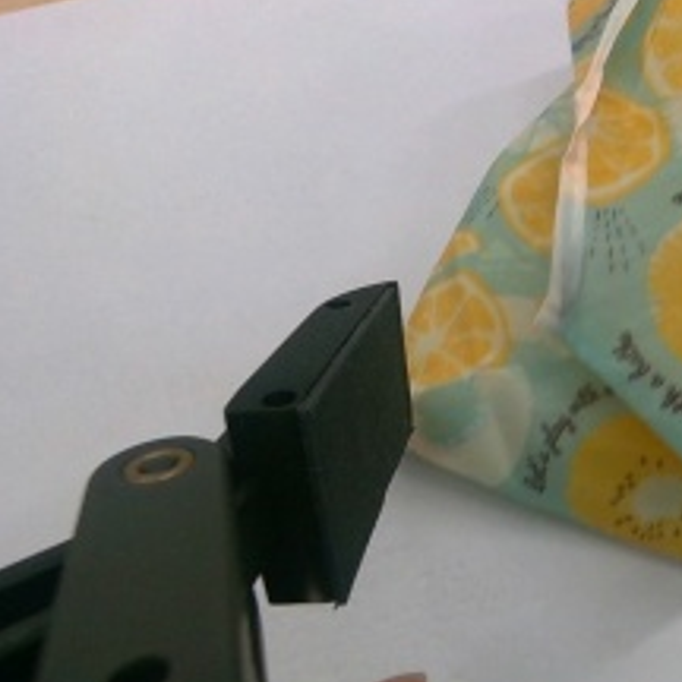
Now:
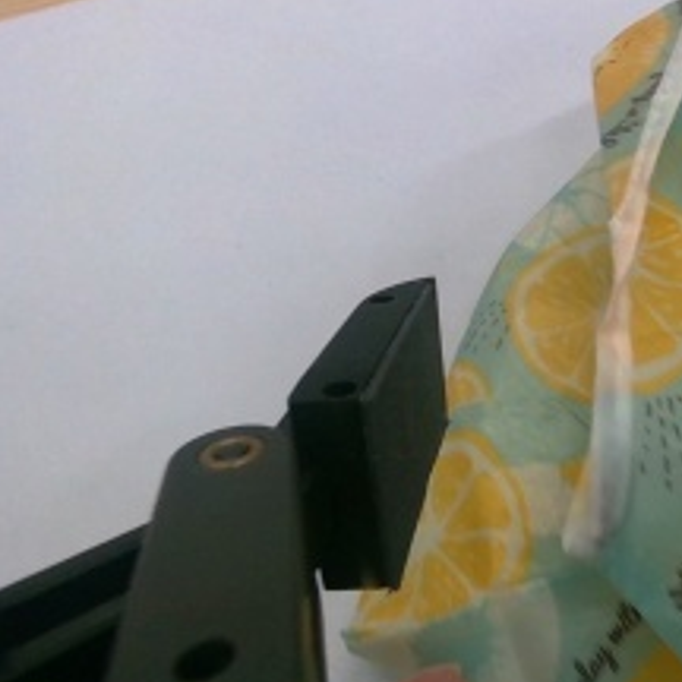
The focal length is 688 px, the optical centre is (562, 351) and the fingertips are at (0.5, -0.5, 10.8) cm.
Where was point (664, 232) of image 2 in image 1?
[617, 111]
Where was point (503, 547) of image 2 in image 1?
[489, 343]
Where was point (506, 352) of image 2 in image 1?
[495, 219]
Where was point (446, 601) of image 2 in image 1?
[443, 376]
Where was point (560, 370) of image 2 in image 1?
[537, 232]
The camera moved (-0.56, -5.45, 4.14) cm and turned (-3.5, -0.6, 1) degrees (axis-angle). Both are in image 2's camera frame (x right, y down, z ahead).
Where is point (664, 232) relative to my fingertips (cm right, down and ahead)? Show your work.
Same point in image 1: (617, 111)
Lens distortion: small
Without the rotation = (617, 111) rotated by (3.5, 0.6, -1) degrees = (621, 62)
Shift in y = 62 - 232 = -170 px
Pixels from centre = 62 - 351 = -289 px
Depth = (focal length × move down - pixels from centre × move ahead) / shift = (688 × (-5.45) - (-289) × 4.14) / (-170) = (-3749.6 - (-1196.46)) / (-170) = -2553.14 / (-170) = 15.0 cm
Right of the camera = (x - centre x) × depth / focal length = (664 - 562) × 15.0 / 688 = 2.2 cm
Down from the camera = (y - centre y) × depth / focal length = (232 - 351) × 15.0 / 688 = -2.6 cm
From the fingertips = (right, down, depth) - fingertips = (2.2, -2.6, 15.0) - (0.5, -0.5, 10.8) = (1.7, -2.1, 4.2) cm
Between the fingers? no
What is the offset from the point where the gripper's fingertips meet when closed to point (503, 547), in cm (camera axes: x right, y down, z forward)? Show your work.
Same point in image 1: (489, 343)
Lens distortion: small
Without the rotation = (489, 343) rotated by (3.5, 0.6, -1) degrees = (496, 302)
Shift in y = 302 - 547 = -245 px
Pixels from centre = 302 - 351 = -49 px
Depth = (focal length × move down - pixels from centre × move ahead) / shift = (688 × (-5.45) - (-49) × 4.14) / (-245) = (-3749.6 - (-202.86)) / (-245) = -3546.74 / (-245) = 14.5 cm
Right of the camera = (x - centre x) × depth / focal length = (503 - 562) × 14.5 / 688 = -1.2 cm
Down from the camera = (y - centre y) × depth / focal length = (547 - 351) × 14.5 / 688 = 4.1 cm
From the fingertips = (right, down, depth) - fingertips = (-1.2, 4.1, 14.5) - (0.5, -0.5, 10.8) = (-1.7, 4.6, 3.7) cm
Between the fingers? no
